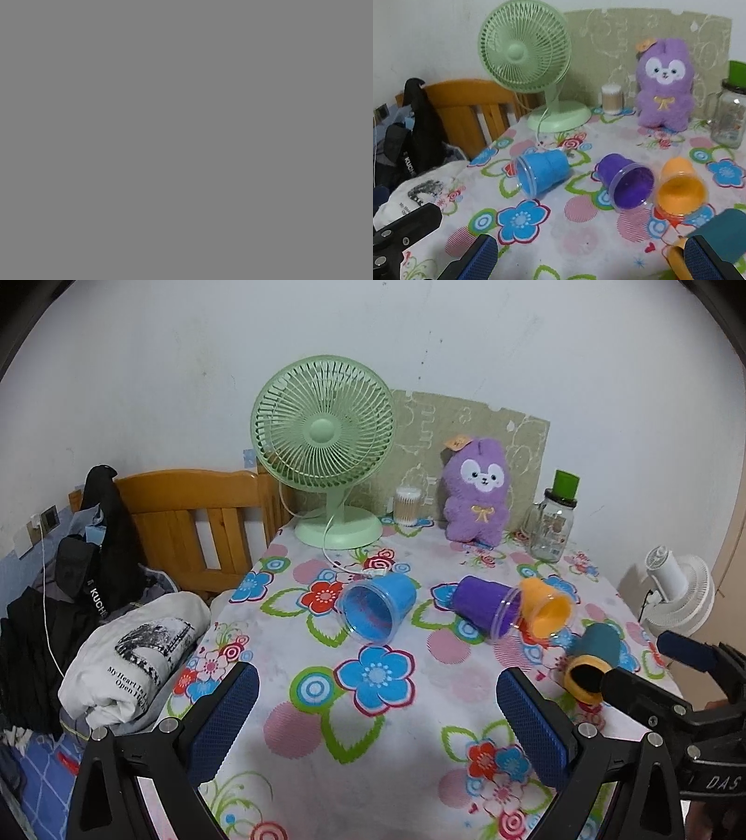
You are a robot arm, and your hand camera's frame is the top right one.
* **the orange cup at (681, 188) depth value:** 0.314 meters
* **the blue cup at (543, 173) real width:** 0.065 meters
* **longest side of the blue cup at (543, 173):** 0.098 meters
